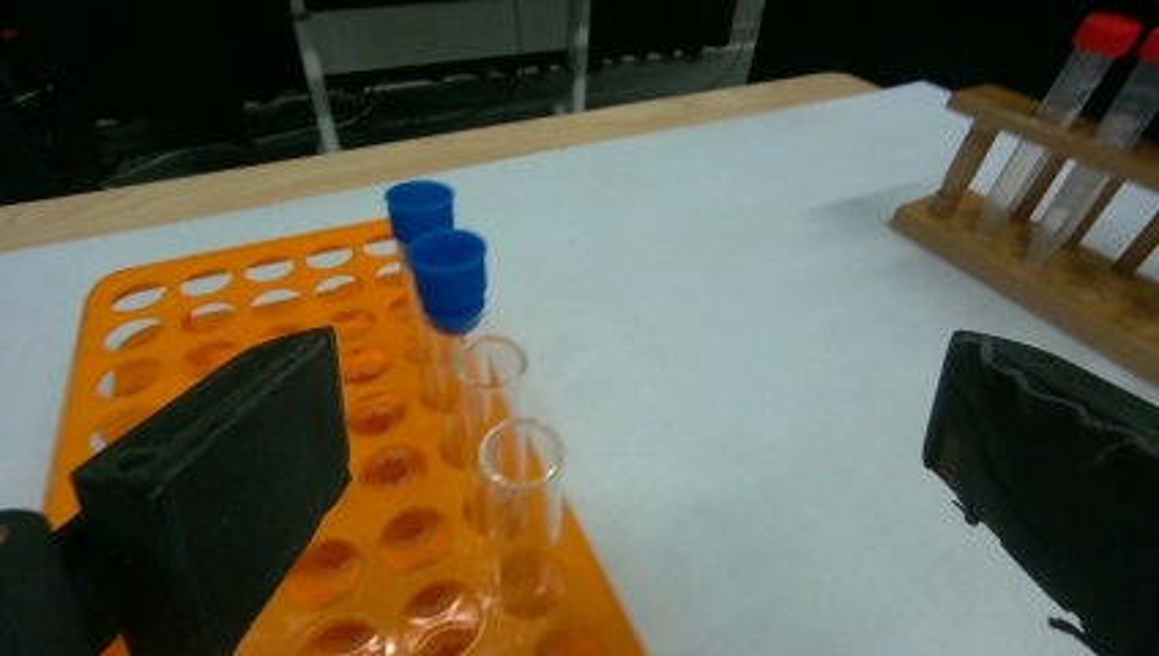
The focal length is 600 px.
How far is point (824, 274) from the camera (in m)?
0.332
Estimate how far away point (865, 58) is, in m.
1.175
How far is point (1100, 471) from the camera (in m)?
0.060
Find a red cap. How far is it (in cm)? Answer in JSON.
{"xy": [1108, 31], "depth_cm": 25.8}
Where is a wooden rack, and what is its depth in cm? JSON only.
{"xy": [1089, 293], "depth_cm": 30.8}
